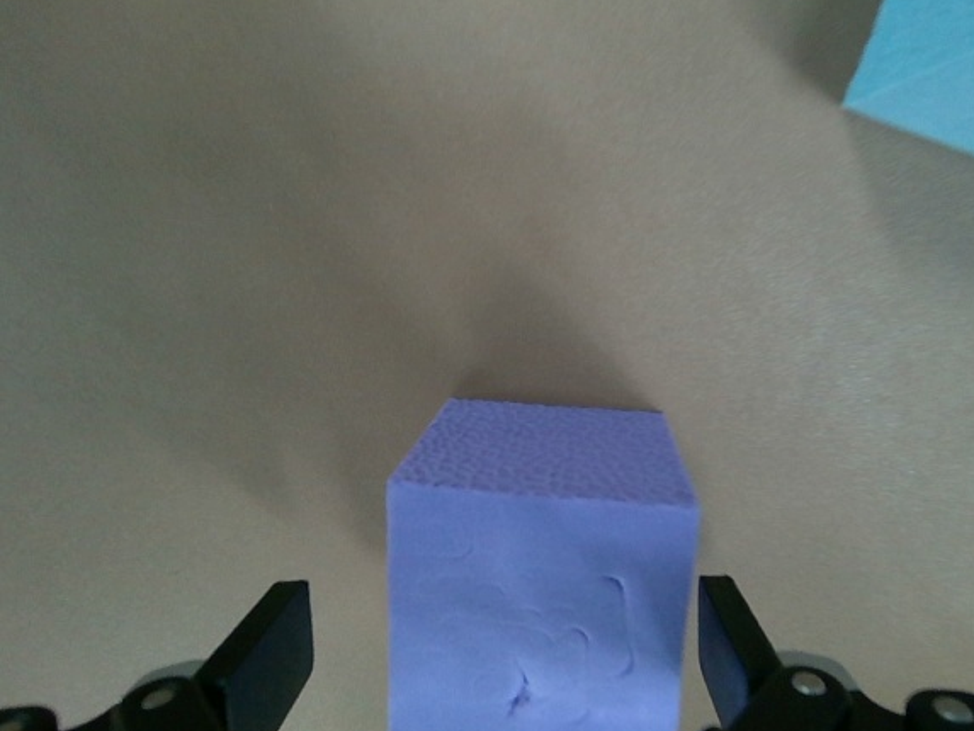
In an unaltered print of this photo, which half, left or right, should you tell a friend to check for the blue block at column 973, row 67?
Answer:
right
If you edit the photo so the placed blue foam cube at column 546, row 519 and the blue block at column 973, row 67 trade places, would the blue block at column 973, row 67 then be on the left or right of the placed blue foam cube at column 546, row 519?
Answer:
left
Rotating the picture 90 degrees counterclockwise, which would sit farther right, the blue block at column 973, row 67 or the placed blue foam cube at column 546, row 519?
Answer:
the placed blue foam cube
